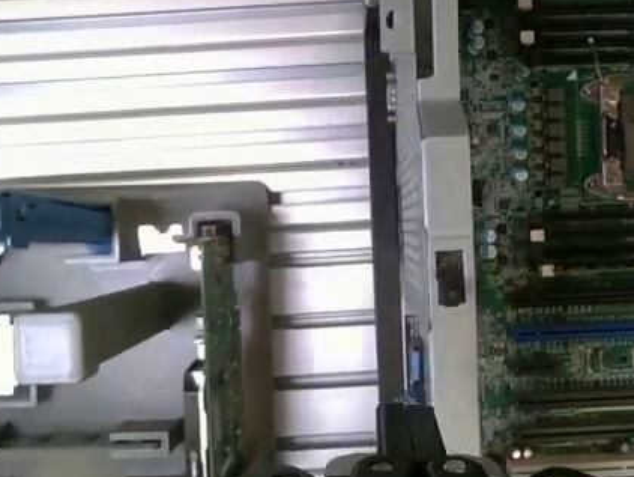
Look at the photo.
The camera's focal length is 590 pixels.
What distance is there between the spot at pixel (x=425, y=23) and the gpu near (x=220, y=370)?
Approximately 201 mm
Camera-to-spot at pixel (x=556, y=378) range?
Approximately 348 mm
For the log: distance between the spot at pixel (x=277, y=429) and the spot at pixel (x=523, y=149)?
Approximately 232 mm
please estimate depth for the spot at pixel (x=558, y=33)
Approximately 343 mm
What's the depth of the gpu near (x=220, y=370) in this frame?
Approximately 316 mm
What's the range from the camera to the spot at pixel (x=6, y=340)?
Approximately 374 mm
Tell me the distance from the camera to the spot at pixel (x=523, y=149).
Approximately 341 mm
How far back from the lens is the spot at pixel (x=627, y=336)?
Approximately 340 mm
